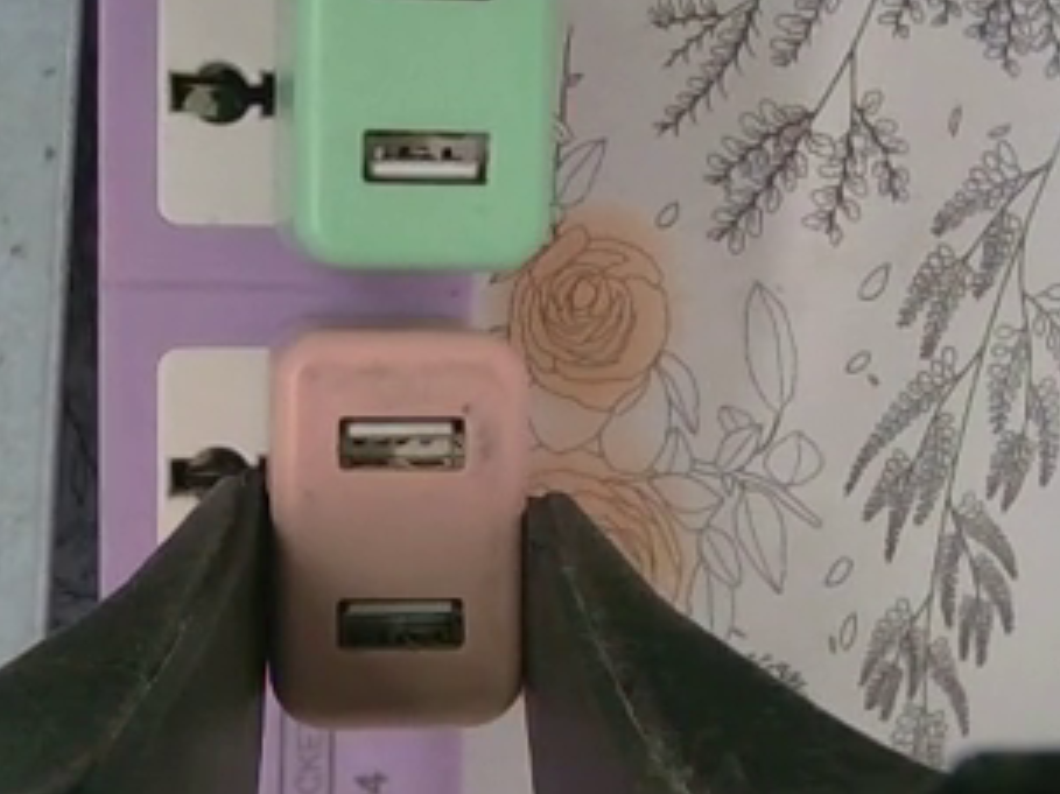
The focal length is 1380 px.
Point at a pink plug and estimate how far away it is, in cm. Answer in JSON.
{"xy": [397, 445], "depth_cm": 13.5}
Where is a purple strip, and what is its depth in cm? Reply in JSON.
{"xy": [131, 260], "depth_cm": 17.6}
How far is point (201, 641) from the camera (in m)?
0.099
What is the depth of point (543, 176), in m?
0.136
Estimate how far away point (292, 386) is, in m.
0.135
